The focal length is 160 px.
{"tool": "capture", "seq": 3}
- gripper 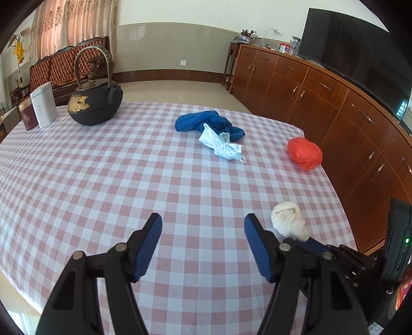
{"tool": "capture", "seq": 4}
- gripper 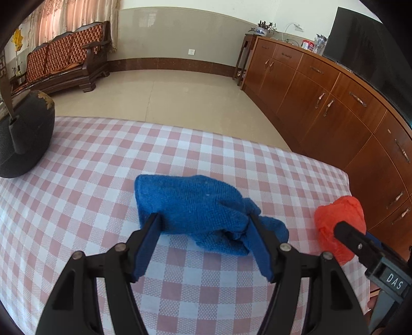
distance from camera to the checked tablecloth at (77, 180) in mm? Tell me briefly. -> 137 millimeters, roughly.
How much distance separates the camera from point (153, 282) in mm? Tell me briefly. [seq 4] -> 98 millimeters from the camera.
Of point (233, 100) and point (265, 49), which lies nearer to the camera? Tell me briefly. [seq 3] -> Point (265, 49) is closest.
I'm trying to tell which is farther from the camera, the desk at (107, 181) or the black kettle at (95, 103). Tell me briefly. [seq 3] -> I think the black kettle.
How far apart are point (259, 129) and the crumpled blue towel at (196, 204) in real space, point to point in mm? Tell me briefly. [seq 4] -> They're about 1225 millimeters apart.
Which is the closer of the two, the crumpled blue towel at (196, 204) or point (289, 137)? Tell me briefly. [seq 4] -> Closer: the crumpled blue towel at (196, 204)
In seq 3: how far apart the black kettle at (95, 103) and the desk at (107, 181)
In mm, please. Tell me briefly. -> I get 184 millimeters.
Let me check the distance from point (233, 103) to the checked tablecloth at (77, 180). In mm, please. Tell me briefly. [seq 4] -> Close to 1521 millimeters.
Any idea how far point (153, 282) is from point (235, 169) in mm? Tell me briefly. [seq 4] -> About 148 millimeters, straight-line.
